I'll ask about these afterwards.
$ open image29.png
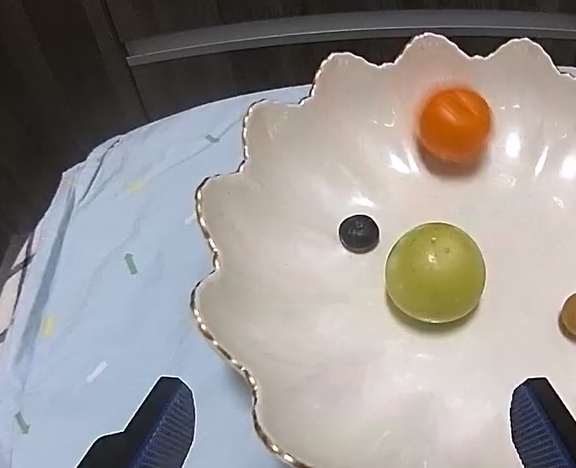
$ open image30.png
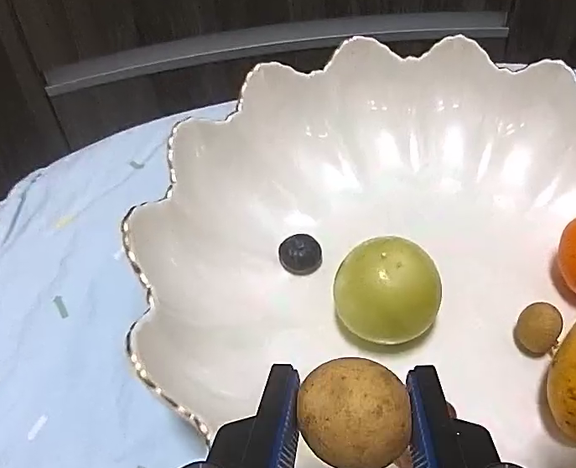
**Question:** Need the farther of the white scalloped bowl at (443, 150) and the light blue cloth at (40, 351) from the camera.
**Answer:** the white scalloped bowl

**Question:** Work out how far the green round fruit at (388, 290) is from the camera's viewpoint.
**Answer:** 20.8 cm

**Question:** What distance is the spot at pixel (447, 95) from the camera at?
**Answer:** 29.2 cm

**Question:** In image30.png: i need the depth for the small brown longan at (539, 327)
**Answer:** 20.9 cm

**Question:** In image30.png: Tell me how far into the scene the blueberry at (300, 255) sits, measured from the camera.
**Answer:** 25.8 cm

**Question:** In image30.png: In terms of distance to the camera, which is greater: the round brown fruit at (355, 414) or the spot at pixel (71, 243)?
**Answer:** the spot at pixel (71, 243)

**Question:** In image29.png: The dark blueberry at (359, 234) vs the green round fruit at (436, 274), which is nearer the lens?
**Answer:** the green round fruit

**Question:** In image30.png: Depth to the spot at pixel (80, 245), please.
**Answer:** 29.8 cm

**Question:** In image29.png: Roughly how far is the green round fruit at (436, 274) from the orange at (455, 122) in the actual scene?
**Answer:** 10.0 cm

